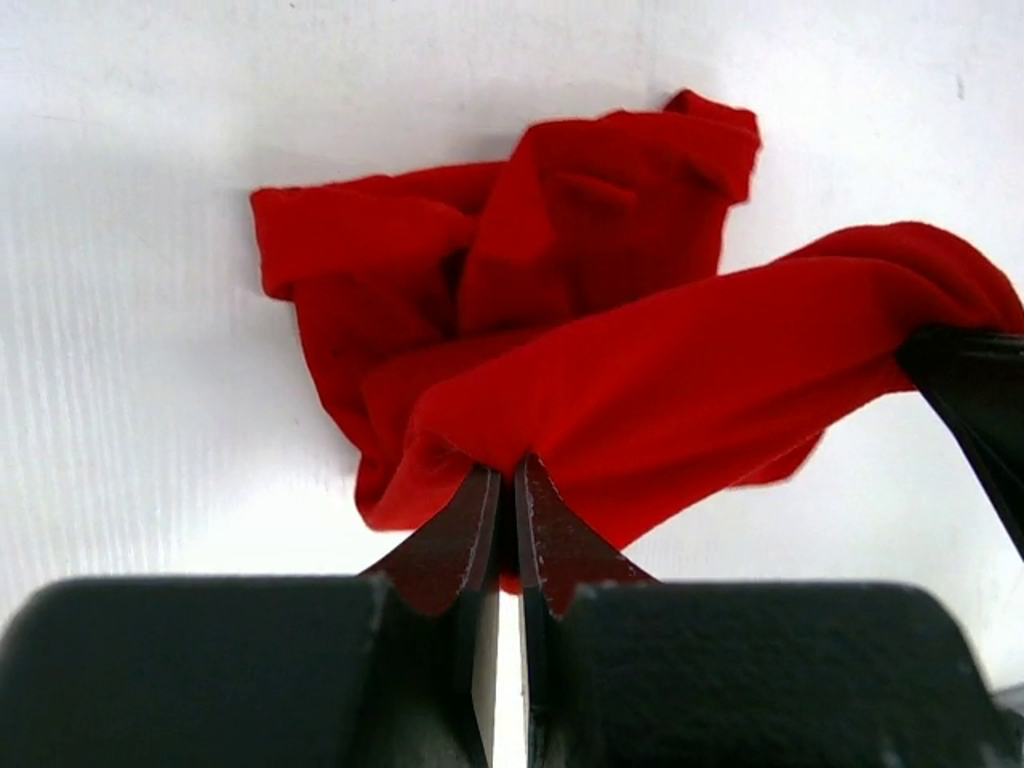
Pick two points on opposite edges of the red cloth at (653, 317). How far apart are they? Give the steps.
Real size ≈ 21.9 cm
Edges: (321, 396), (966, 244)
Apparent size = sqrt((966 - 321)^2 + (396 - 244)^2) = 663 px
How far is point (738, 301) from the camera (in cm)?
15.8
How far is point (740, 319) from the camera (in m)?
0.157
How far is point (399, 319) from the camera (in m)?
0.238
